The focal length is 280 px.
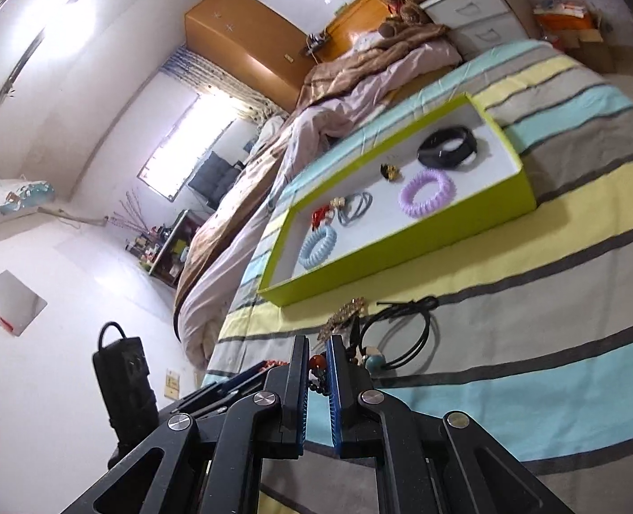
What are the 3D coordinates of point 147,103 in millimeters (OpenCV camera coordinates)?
(-1856, -1755, 2288)

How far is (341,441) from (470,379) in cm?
9.6

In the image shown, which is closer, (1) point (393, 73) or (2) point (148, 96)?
(1) point (393, 73)

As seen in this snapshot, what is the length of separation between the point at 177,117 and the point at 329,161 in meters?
2.894

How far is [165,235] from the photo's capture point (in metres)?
2.553

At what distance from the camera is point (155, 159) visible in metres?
2.555

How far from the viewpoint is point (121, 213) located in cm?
249.6

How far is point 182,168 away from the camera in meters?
2.706

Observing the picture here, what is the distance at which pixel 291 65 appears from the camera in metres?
2.061

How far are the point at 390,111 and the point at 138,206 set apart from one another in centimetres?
303.6

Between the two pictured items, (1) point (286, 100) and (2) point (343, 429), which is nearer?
(2) point (343, 429)

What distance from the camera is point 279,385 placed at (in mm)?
84

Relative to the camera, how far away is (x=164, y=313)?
199.7 cm

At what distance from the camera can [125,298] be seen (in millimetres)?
1727

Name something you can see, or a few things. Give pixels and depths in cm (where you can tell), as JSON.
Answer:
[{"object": "beads", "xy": [315, 364]}, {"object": "lime-green box", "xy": [407, 252], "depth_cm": 19.5}]

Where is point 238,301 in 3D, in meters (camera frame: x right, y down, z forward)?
(-0.124, 0.069, 0.422)

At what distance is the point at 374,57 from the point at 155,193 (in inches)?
101.51

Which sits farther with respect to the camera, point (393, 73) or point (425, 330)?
point (393, 73)
